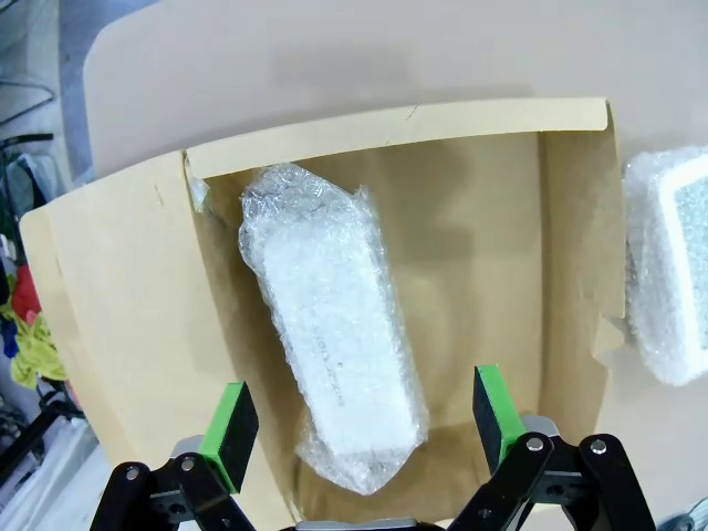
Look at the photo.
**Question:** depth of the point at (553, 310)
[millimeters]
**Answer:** I'd say 241 mm.

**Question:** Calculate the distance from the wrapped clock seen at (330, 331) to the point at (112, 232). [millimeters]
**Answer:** The distance is about 121 mm.

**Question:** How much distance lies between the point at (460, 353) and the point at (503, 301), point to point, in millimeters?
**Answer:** Approximately 47 mm.

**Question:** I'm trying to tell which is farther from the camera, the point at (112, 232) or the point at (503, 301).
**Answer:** The point at (503, 301) is deeper.

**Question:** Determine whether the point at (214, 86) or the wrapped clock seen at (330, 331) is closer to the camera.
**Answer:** Pretty sure it's the wrapped clock seen at (330, 331).

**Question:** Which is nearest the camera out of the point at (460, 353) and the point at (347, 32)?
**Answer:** The point at (347, 32) is nearer.

